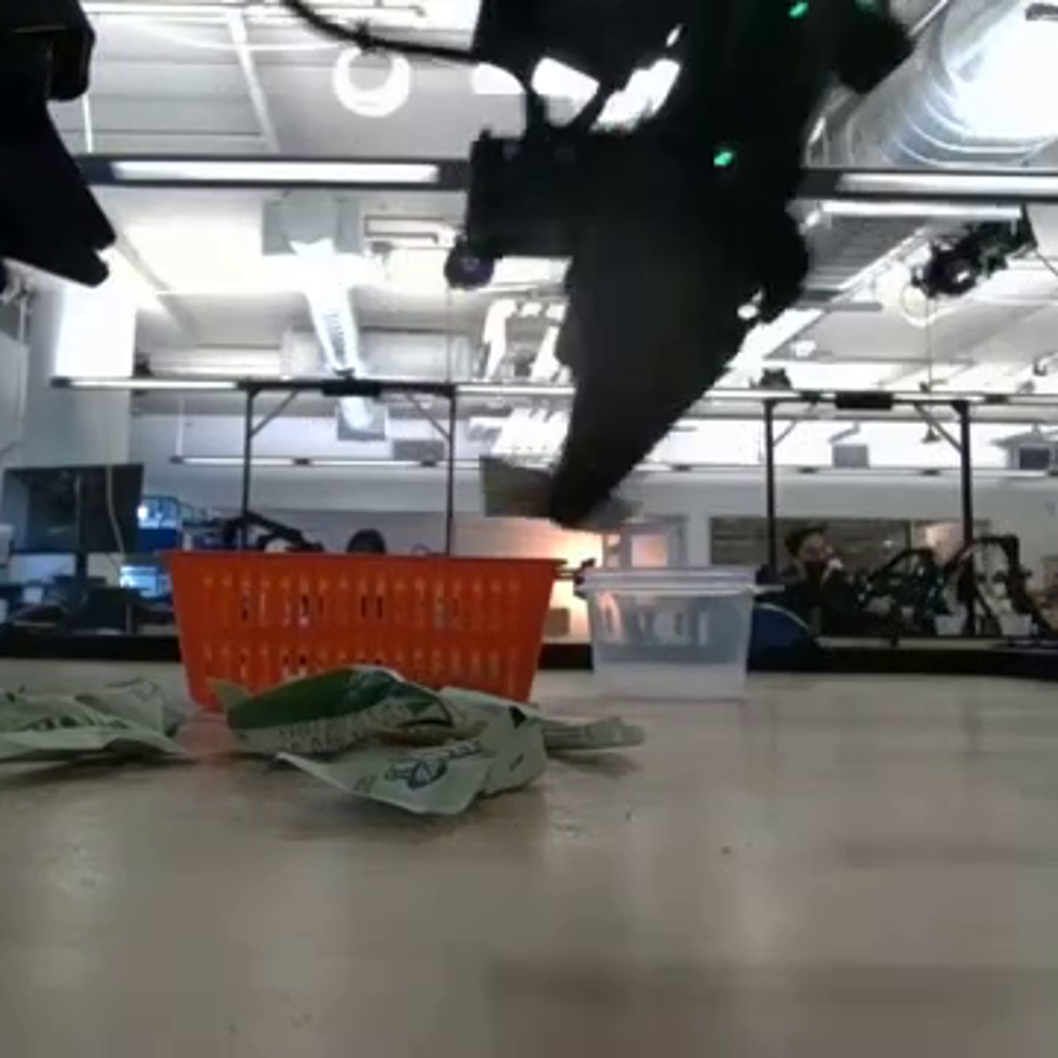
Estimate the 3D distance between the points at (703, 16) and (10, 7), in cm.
29.1
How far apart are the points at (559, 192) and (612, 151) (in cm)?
2.8
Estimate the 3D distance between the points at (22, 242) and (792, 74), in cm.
32.1
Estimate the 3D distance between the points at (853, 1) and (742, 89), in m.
0.054
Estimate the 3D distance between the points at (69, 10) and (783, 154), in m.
0.314
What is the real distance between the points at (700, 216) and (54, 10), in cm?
31.9
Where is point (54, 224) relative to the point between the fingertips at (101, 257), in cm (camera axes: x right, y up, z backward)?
-2.7, 1.9, -1.7
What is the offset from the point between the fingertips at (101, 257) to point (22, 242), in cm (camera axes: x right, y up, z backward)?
-3.8, 0.9, -0.8
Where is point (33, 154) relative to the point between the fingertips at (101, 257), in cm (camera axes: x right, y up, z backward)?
-1.8, 3.4, 2.9
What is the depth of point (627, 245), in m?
0.274
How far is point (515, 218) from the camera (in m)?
0.345
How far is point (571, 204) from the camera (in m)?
0.341
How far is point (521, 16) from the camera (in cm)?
34.7
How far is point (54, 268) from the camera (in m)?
0.430
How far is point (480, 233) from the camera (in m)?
0.367
